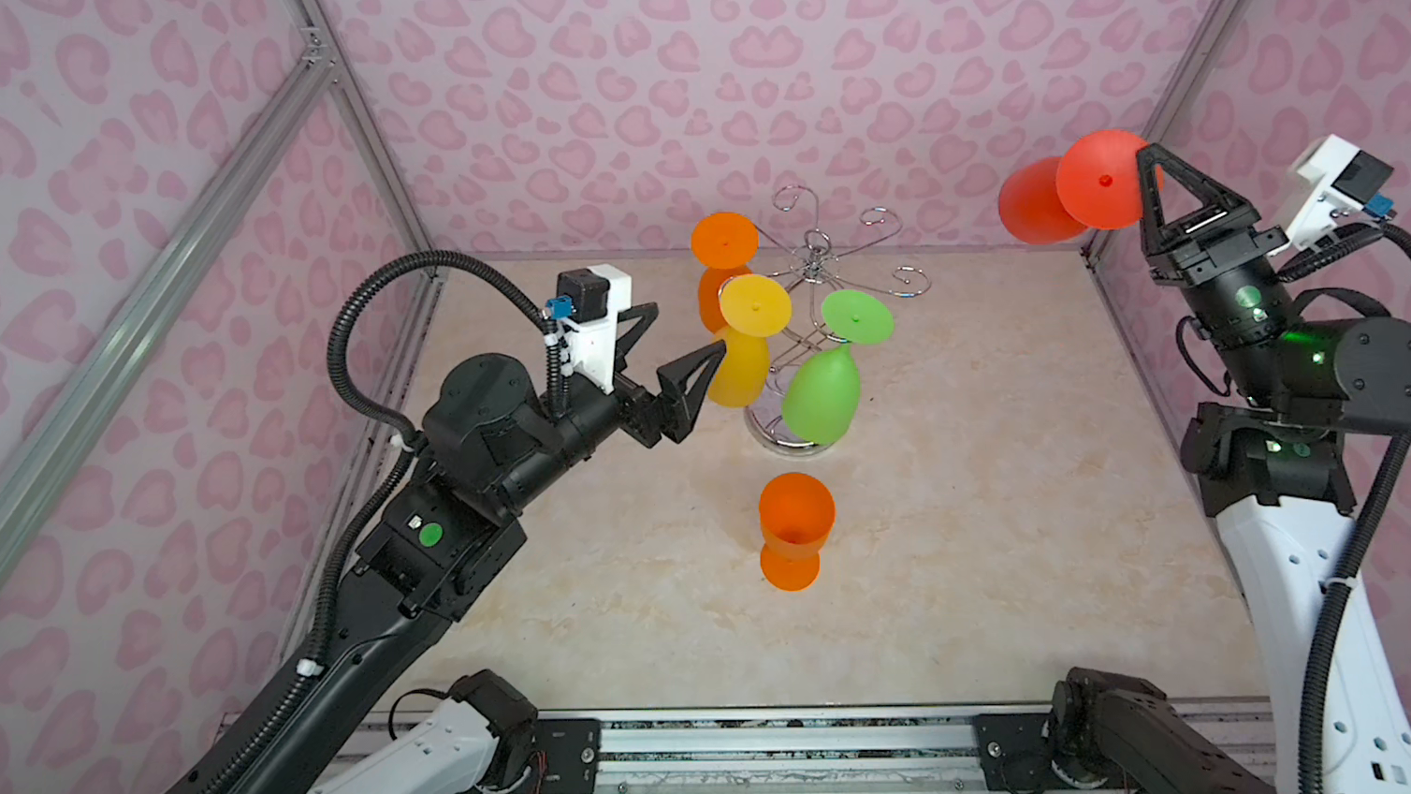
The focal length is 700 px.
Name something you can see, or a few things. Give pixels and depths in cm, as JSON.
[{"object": "orange plastic wine glass", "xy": [796, 510], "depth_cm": 76.8}]
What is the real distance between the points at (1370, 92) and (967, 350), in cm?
55.6
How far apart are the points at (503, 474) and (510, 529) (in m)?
0.039
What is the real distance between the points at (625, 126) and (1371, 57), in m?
0.904
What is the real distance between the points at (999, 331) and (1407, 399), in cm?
71.6
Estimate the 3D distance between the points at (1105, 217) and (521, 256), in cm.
97.4
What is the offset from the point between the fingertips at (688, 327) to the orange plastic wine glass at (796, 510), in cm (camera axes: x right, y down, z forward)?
11.0, 20.4, 15.7
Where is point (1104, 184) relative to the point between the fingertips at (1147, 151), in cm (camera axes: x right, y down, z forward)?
-2.8, 2.4, 0.8
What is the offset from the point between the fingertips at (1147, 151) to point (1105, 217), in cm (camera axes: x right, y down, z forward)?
-2.8, 4.9, 0.8
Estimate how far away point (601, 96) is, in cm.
103.6
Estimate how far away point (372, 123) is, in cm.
104.0
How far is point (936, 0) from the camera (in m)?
0.935
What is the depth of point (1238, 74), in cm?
92.6
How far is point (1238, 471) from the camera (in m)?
0.486
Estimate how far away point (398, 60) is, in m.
0.978
